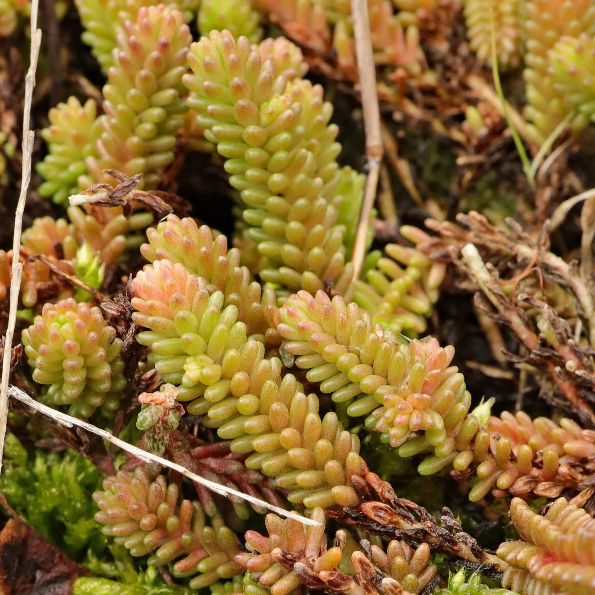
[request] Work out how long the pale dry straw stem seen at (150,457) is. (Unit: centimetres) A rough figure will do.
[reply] Approximately 3 cm
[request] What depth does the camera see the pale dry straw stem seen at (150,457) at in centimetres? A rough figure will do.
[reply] Approximately 9 cm
